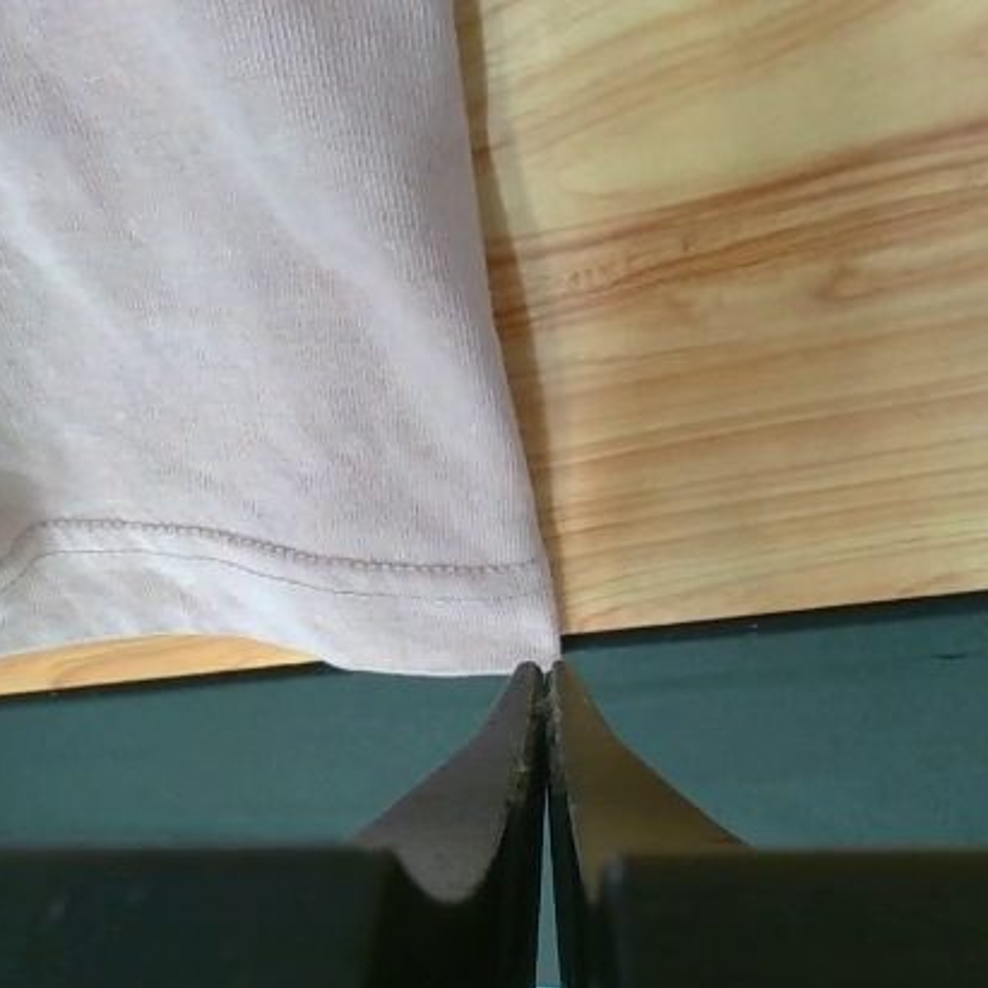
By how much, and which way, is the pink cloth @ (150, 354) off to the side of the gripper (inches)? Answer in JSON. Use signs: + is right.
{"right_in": -2.3}
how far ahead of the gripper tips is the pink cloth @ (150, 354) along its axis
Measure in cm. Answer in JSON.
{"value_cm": 3.3}
